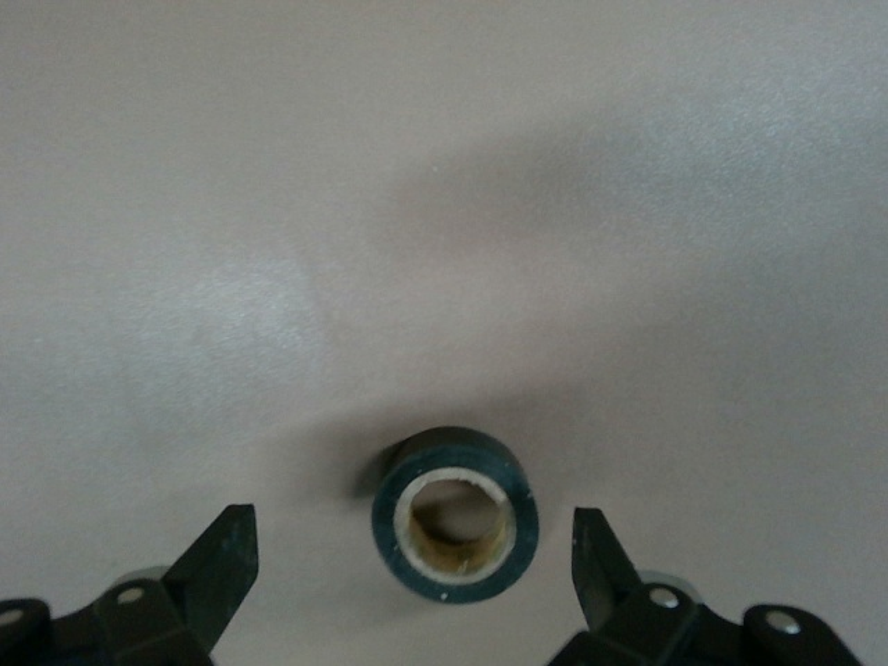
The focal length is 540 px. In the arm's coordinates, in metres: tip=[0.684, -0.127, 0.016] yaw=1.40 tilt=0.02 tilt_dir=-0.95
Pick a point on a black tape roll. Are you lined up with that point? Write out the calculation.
Black tape roll: pixel (455, 515)
Spot straight below the gripper: (414, 542)
Error right in the picture: about 0.012 m
Error up in the picture: about 0.002 m
Picture right, in the arm's axes = (cos(yaw), sin(yaw)) = (cos(1.40), sin(1.40)) = (0.170, 0.985)
Picture up, in the arm's axes = (-sin(yaw), cos(yaw)) = (-0.985, 0.170)
Move = error right * picture right + error up * picture up = 0.012 * (0.170, 0.985) + 0.002 * (-0.985, 0.170) = (0.000, 0.012) m
Goal = tip + move = (0.684, -0.127) + (0.000, 0.012) = (0.684, -0.115) m
Length of the move = sqrt(0.000^2 + 0.012^2) = 0.012 m
Lined up (within 0.02 m)? 0.012 < 0.02, so yes
